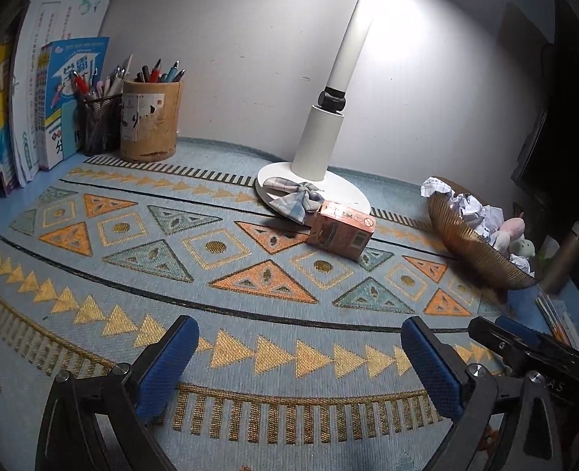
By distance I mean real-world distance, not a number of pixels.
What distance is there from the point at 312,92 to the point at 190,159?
21.5 cm

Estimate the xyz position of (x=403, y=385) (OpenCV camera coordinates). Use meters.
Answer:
(0.084, 0.110, 0.141)

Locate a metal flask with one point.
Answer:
[566, 256]

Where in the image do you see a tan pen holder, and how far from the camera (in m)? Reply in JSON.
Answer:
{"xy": [150, 121], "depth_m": 0.270}

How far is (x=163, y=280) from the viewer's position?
0.547 feet

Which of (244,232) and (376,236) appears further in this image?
(376,236)

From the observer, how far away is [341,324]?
178 mm

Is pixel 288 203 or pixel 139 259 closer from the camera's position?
pixel 139 259

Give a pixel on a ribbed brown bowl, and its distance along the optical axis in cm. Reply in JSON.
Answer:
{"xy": [465, 242], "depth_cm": 24.7}

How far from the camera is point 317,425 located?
0.111 m

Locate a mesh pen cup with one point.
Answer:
(100, 123)

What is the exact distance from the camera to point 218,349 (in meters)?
0.138

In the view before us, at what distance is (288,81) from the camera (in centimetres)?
32.4

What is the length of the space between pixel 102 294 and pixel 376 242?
0.946 feet

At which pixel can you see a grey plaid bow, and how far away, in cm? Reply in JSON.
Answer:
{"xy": [297, 197], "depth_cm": 25.1}

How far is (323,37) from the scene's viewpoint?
27.7 cm

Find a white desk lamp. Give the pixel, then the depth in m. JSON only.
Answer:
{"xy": [332, 117], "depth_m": 0.282}

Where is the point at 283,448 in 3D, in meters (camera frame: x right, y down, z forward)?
(-0.004, 0.116, 0.096)

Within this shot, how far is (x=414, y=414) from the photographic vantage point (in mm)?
122

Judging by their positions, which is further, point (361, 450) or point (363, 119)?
point (363, 119)

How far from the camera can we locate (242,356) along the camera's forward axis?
0.456ft

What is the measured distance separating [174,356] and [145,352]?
0.013 m

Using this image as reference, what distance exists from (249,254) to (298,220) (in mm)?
59
